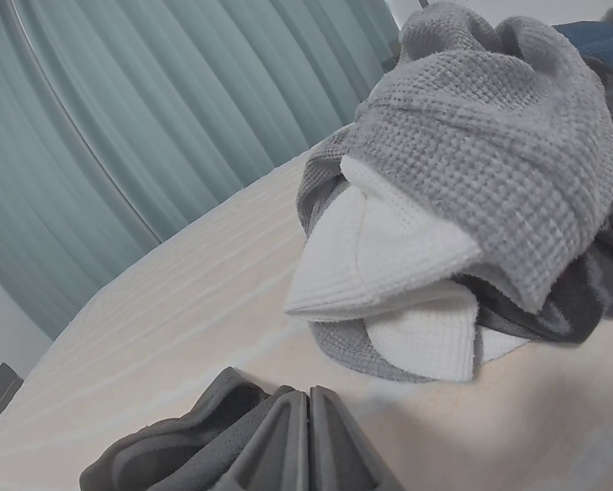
how far is it the spot at (138,297) to the spot at (148,87)
Use centimetres. Answer in JSON. -> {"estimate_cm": 112.7}
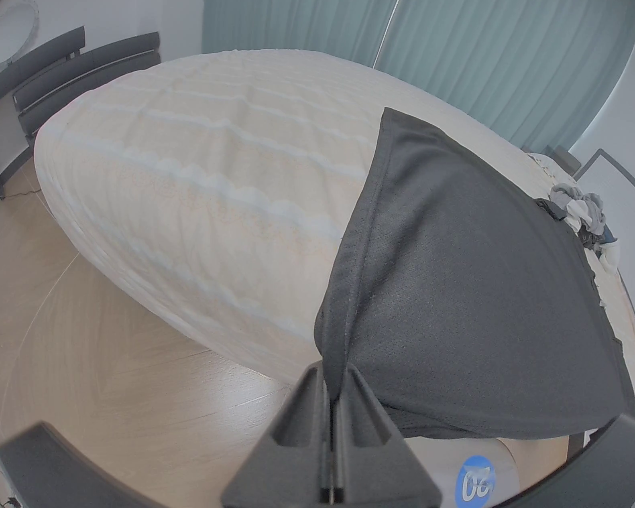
how far is it the spot at (376,286) to the spot at (469,303)
Use centimetres. Answer in JSON. -> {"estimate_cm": 7.3}
